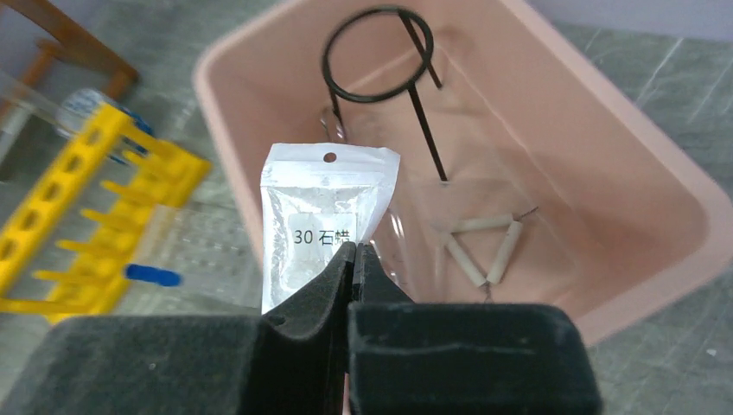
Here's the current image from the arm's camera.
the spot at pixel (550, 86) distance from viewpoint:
23.0 cm
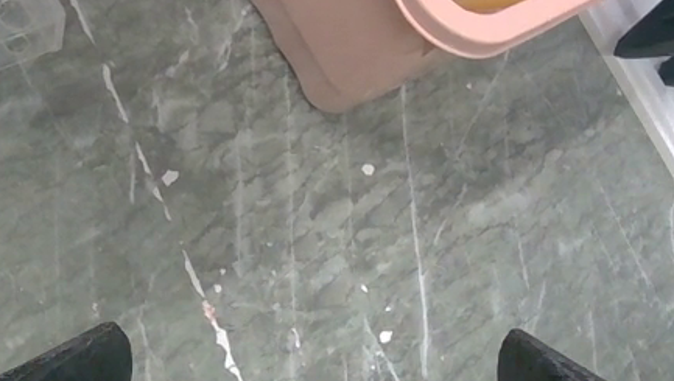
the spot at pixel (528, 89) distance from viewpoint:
45.6 cm
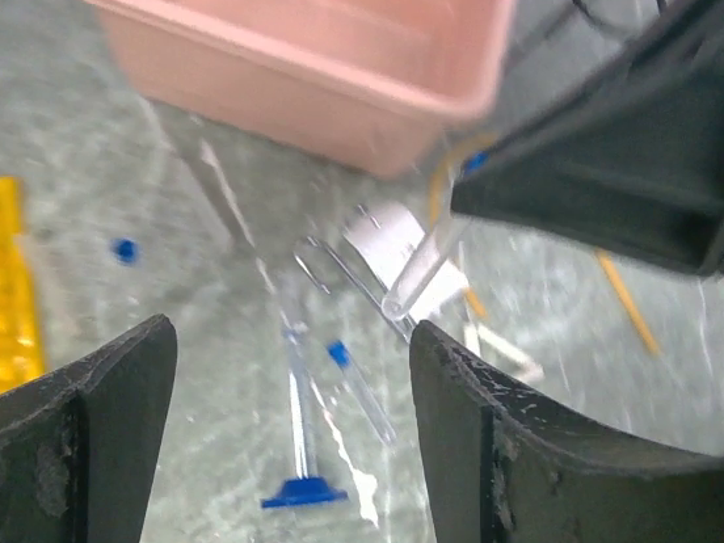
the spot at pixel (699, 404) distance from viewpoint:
50.3 cm
